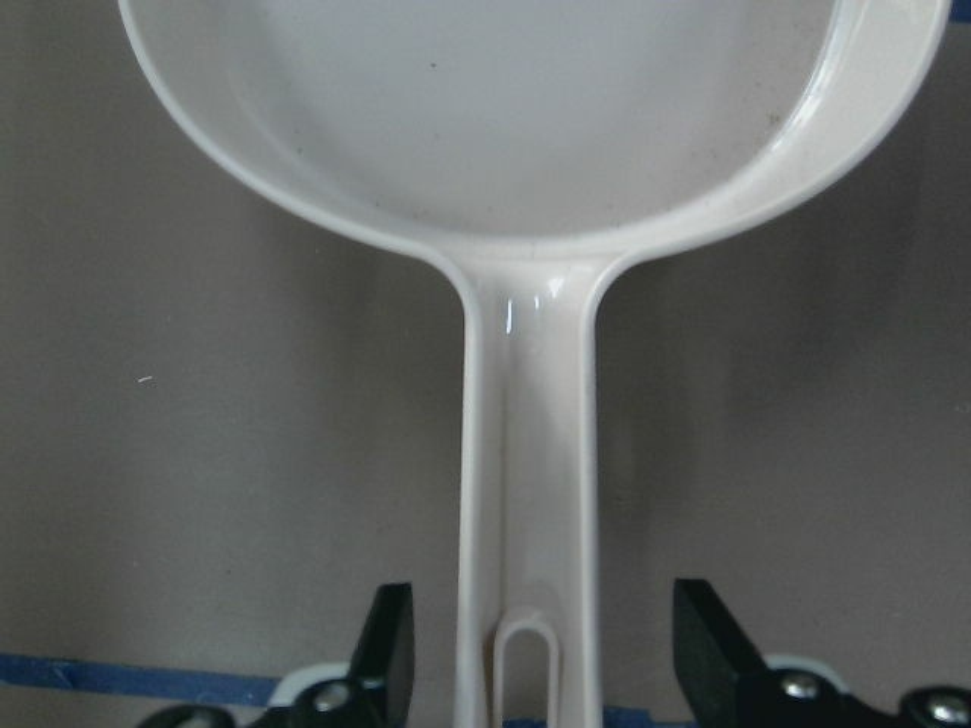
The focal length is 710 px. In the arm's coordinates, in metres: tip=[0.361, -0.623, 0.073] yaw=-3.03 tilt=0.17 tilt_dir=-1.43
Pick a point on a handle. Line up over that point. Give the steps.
Handle: at (527, 552)
Spot straight below the gripper: (539, 611)
Gap right in the picture ~ -0.003 m
Gap up in the picture ~ 0.013 m
Picture right, in the arm's axes = (cos(yaw), sin(yaw)) = (cos(-3.03), sin(-3.03)) = (-0.994, -0.111)
Picture up, in the arm's axes = (-sin(yaw), cos(yaw)) = (0.111, -0.994)
Move = gap right * picture right + gap up * picture up = -0.003 * (-0.994, -0.111) + 0.013 * (0.111, -0.994) = (0.004, -0.013) m
Target = tip + move = (0.361, -0.623) + (0.004, -0.013) = (0.365, -0.636) m
Distance to move = sqrt(0.004**2 + (-0.013)**2) = 0.014 m
Lined up already (within 0.02 m)? 0.014 < 0.02, so yes
